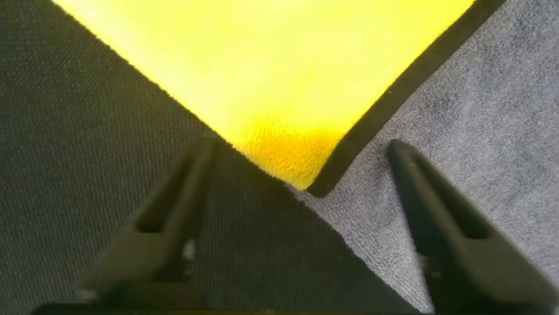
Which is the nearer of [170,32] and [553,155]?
[170,32]

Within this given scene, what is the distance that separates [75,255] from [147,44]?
0.347ft

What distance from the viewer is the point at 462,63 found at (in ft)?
0.418

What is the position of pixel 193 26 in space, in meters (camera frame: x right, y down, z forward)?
(-0.031, -0.049, 0.103)

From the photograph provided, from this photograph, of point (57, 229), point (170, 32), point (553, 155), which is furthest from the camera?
point (553, 155)

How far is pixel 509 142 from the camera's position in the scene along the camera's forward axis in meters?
0.148

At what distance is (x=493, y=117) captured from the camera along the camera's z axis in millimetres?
141

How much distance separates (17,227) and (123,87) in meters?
0.081

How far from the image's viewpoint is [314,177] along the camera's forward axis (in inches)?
4.94

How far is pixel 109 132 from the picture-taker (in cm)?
12.0

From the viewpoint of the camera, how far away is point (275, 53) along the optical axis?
0.359 ft

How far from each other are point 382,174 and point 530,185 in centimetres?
9.4

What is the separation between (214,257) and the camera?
0.487 feet

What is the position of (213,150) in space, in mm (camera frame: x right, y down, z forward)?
(-24, -4, 109)

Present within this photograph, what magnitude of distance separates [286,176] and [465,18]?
0.100m

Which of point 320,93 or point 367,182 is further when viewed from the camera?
point 367,182

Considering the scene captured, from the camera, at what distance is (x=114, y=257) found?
0.068 m

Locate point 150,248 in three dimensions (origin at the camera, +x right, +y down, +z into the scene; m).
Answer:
(-0.032, 0.022, 0.071)

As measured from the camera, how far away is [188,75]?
109 mm

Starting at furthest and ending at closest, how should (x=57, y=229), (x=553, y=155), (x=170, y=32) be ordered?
(x=553, y=155) → (x=57, y=229) → (x=170, y=32)

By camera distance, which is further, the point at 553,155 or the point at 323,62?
the point at 553,155

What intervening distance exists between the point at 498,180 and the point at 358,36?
11.5 centimetres

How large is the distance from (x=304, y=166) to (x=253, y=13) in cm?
6.3
